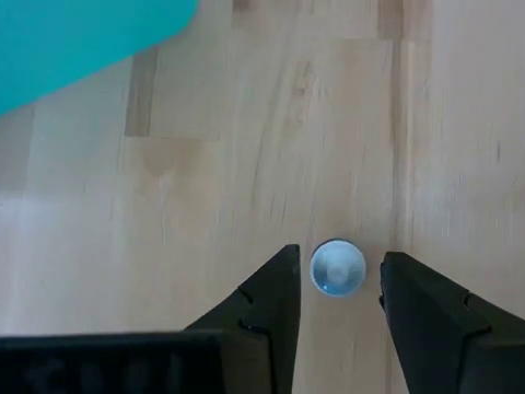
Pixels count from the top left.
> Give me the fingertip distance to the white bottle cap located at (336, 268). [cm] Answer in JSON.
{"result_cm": 0.4}
